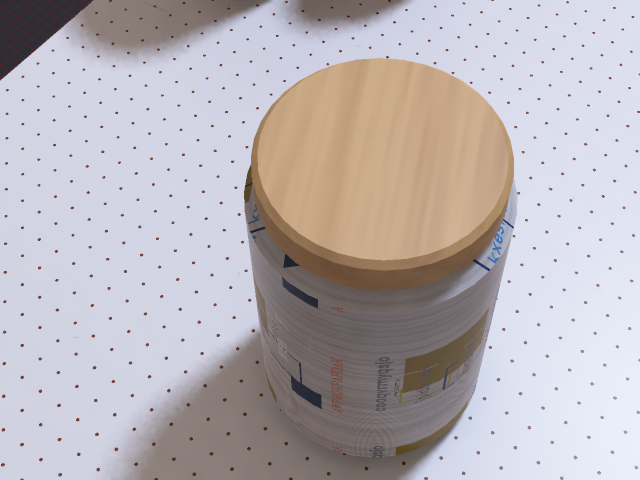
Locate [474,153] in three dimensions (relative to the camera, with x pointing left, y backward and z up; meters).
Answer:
(-0.044, -0.322, 0.025)

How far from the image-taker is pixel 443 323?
332 millimetres

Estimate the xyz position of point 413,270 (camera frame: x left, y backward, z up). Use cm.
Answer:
(-2.5, -30.6, -0.8)

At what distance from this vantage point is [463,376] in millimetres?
381

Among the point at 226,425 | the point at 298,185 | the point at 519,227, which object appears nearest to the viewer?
the point at 298,185

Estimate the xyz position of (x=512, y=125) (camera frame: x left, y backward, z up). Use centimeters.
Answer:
(-8.6, -49.9, 5.1)

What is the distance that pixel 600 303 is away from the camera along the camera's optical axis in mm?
450

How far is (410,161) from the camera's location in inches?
12.64

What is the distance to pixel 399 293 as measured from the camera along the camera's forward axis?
31.6cm

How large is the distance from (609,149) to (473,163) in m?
0.190

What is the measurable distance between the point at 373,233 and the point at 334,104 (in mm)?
47

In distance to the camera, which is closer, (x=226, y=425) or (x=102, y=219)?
(x=226, y=425)

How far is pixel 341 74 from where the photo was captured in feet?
1.112

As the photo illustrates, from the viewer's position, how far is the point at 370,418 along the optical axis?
380 mm

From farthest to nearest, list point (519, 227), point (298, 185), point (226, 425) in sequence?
point (519, 227) → point (226, 425) → point (298, 185)

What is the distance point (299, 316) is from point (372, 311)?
0.028 meters

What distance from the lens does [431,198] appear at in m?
0.314

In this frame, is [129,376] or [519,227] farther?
[519,227]

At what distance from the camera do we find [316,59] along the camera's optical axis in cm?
52.1

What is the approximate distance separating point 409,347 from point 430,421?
0.066m

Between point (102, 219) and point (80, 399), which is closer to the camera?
point (80, 399)

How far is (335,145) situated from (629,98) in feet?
0.751

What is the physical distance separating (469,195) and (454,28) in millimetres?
234
